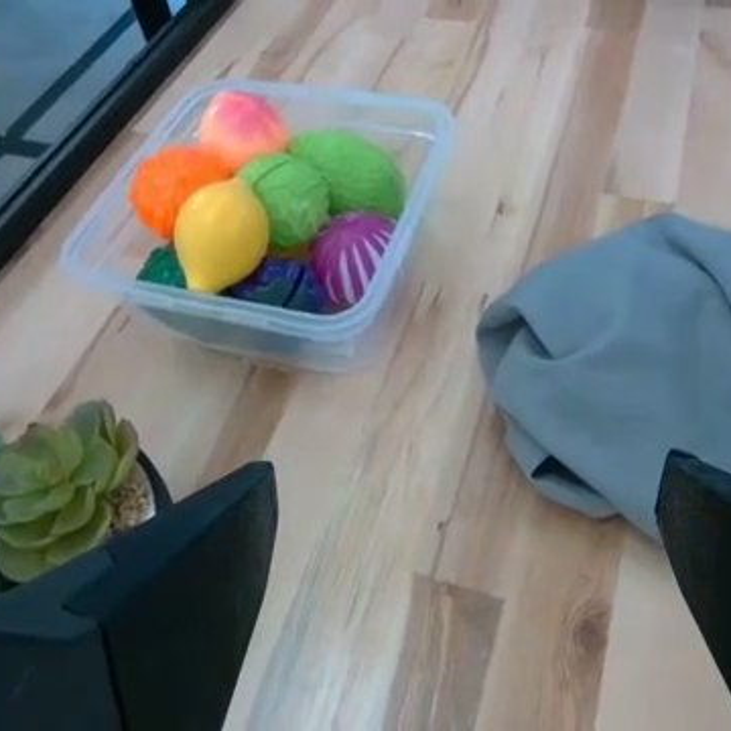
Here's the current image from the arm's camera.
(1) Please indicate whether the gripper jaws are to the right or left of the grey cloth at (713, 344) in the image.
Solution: left
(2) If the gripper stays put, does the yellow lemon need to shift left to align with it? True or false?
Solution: False
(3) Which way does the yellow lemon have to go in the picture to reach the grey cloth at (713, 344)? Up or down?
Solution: down
